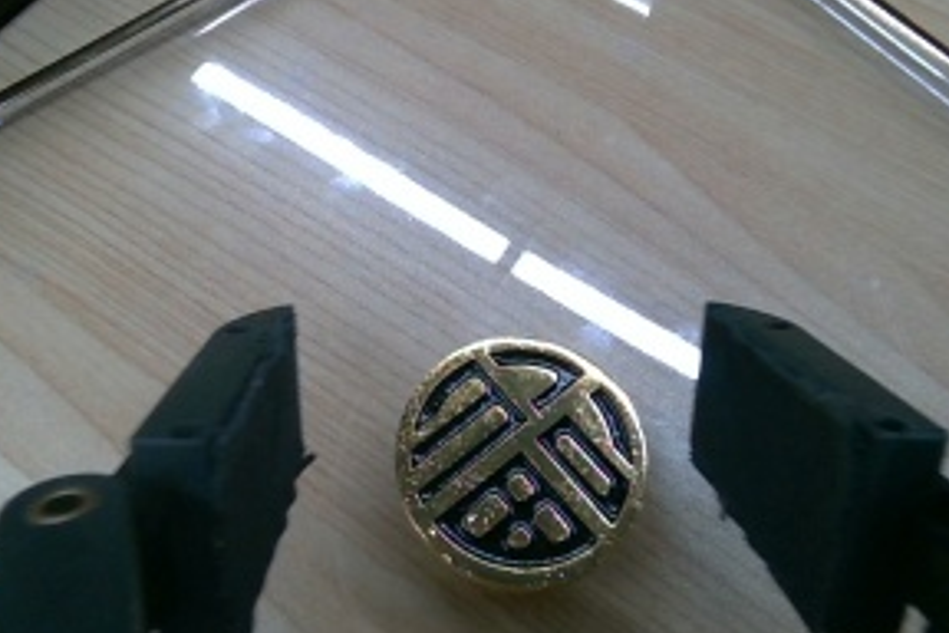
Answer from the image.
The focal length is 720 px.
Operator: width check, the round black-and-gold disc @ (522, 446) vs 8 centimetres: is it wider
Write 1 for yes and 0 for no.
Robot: 0
